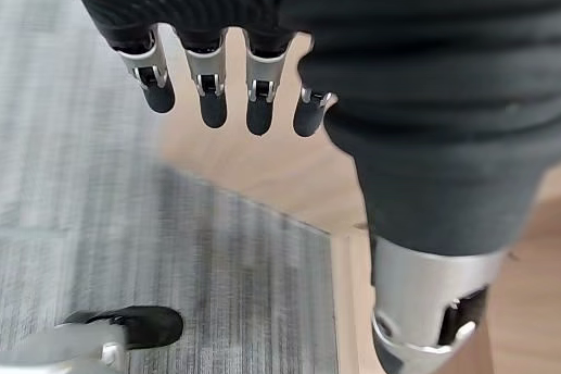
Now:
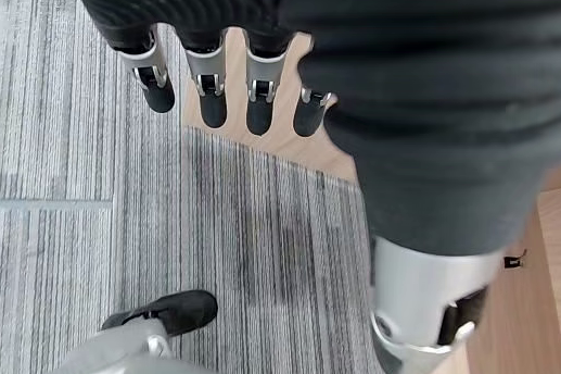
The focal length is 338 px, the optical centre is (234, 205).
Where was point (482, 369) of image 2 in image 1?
out of view
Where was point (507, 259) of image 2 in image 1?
hidden
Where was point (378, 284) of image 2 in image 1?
on the gripper
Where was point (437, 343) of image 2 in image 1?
on the gripper
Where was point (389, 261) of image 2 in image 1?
on the gripper
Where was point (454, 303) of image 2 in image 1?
on the gripper
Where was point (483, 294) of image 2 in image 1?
on the gripper
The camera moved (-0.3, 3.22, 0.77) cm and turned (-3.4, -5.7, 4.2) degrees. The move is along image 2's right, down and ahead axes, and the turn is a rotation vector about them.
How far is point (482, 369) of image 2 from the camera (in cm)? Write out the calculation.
Same point in image 1: out of view, so can't triangulate
Estimated depth ≈ 57.7 cm
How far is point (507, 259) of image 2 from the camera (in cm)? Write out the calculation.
Same point in image 1: hidden, so can't triangulate
Estimated depth ≈ 62.4 cm
